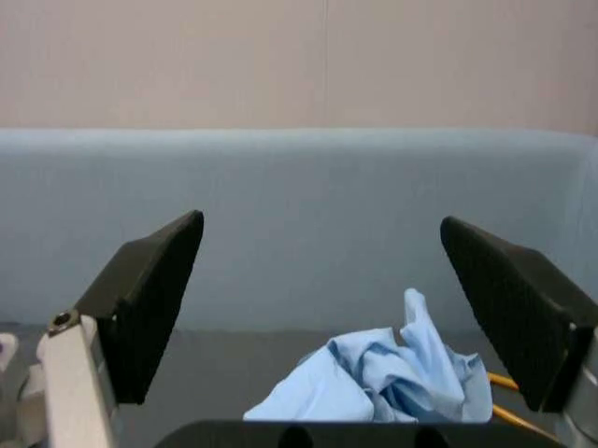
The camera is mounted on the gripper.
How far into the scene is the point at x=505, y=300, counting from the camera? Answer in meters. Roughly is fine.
approx. 0.09m

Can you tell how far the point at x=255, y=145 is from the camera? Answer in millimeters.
approx. 434mm

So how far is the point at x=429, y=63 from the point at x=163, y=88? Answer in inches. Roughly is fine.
approx. 20in

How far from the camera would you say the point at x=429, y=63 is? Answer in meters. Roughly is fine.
approx. 0.57m

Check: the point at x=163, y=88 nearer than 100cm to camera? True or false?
true

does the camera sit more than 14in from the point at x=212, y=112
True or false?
true

